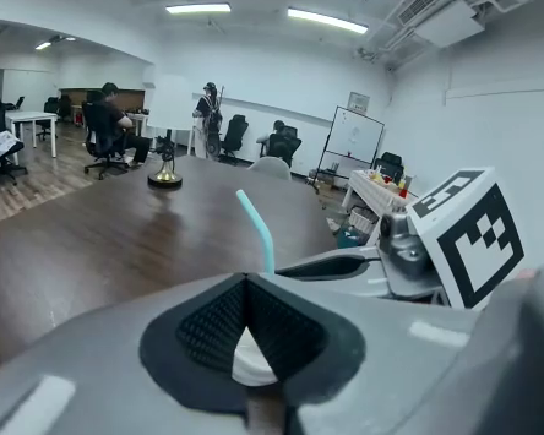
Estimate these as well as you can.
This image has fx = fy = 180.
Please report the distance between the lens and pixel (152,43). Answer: 248.2 cm
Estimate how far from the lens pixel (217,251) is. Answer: 38.4 cm
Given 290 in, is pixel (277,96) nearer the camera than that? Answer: Yep
